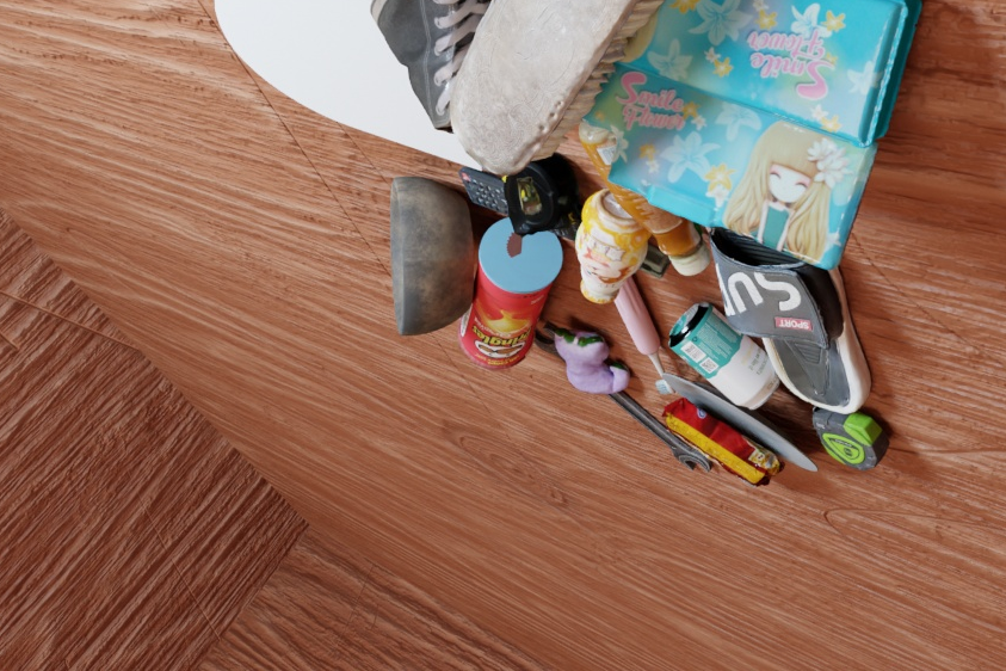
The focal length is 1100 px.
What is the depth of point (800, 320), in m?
0.87
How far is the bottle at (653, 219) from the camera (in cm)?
86.5
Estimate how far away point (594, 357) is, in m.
1.19
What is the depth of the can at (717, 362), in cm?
100.5
